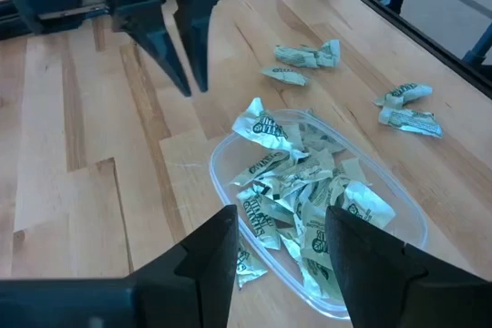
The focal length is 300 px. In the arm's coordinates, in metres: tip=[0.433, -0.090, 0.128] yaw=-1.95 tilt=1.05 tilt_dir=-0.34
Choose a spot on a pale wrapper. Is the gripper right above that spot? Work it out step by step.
Pale wrapper: at (412, 121)
Spot straight below the gripper: (284, 304)
Error right in the picture ≈ 0.125 m
Error up in the picture ≈ 0.148 m
Picture right, in the arm's axes = (cos(yaw), sin(yaw)) = (cos(-1.95), sin(-1.95)) = (-0.370, -0.929)
Picture up, in the arm's axes = (-sin(yaw), cos(yaw)) = (0.929, -0.370)
Move = error right × picture right + error up × picture up = 0.125 × (-0.370, -0.929) + 0.148 × (0.929, -0.370) = (0.091, -0.171) m
Goal = tip + move = (0.433, -0.090) + (0.091, -0.171) = (0.524, -0.261) m
Distance to move = √(0.091² + (-0.171)²) = 0.194 m
Lined up (within 0.02 m)? 0.194 ≥ 0.02, so no
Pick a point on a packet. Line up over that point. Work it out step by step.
Packet: at (256, 126)
Spot straight below the gripper: (284, 304)
Error right in the picture ≈ -0.013 m
Error up in the picture ≈ 0.107 m
Picture right, in the arm's axes = (cos(yaw), sin(yaw)) = (cos(-1.95), sin(-1.95)) = (-0.370, -0.929)
Picture up, in the arm's axes = (-sin(yaw), cos(yaw)) = (0.929, -0.370)
Move = error right × picture right + error up × picture up = -0.013 × (-0.370, -0.929) + 0.107 × (0.929, -0.370) = (0.104, -0.028) m
Goal = tip + move = (0.433, -0.090) + (0.104, -0.028) = (0.537, -0.118) m
Distance to move = √(0.104² + (-0.028)²) = 0.108 m
Lined up before moving (within 0.02 m)? 0.108 ≥ 0.02, so no
